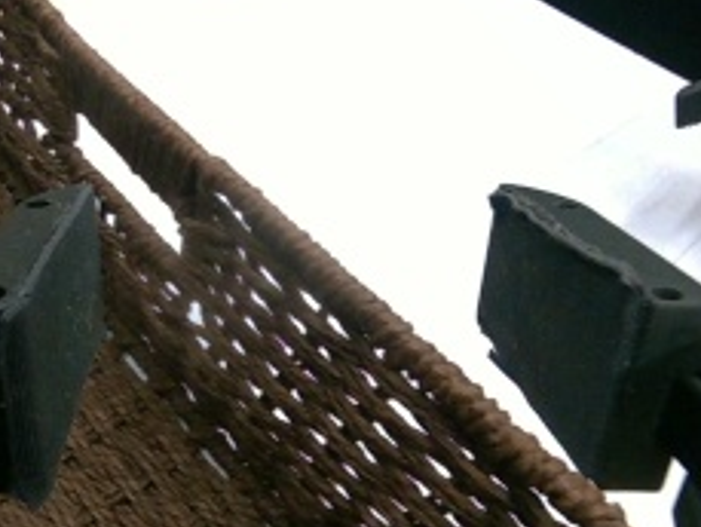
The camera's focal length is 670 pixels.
I'd like to know which is nearer the camera: pixel <411, 439> or pixel <228, 421>.
pixel <411, 439>
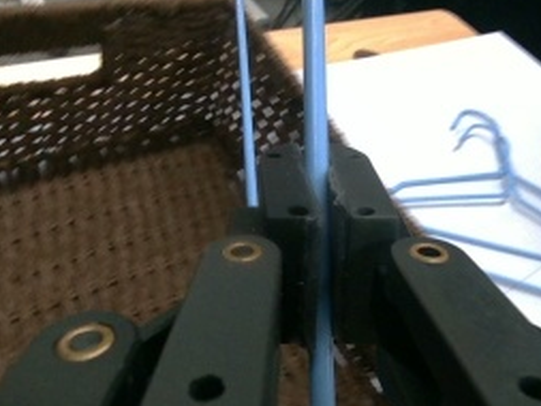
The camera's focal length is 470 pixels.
I'd like to know which is nearer the camera: the basket floor at pixel <39, 278> or pixel <118, 394>.
pixel <118, 394>
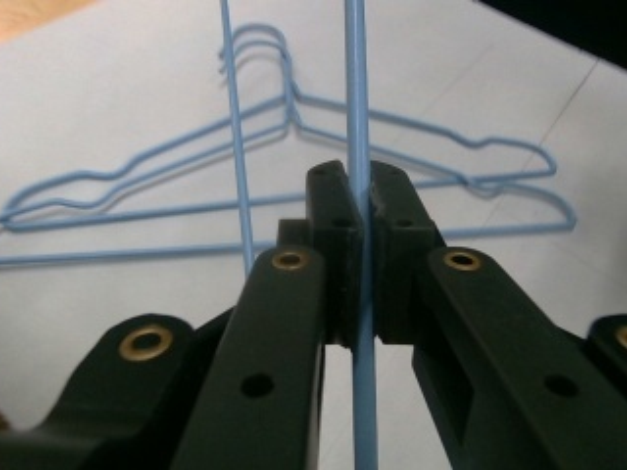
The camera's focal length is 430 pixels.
I'd like to know which is nearer the camera: pixel <10, 143> or pixel <392, 112>.
pixel <10, 143>
